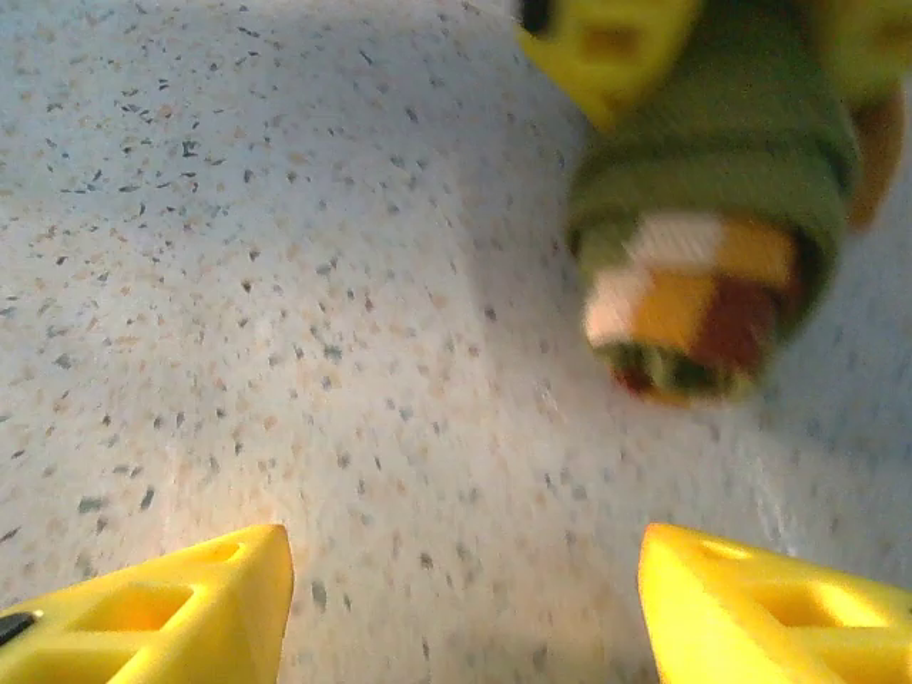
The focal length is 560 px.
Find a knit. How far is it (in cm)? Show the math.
Location: (707, 224)
Edges: (620, 123), (825, 286)
Size in the image = sqrt((825 - 620)^2 + (286 - 123)^2) = 262 px
Real size ≈ 4.3 cm
Depth = focal length * real size / size in the image = 560 * 4.3 / 262 = 9.2 cm
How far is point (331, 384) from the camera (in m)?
0.116
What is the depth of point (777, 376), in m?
0.119
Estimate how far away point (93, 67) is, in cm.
14.9
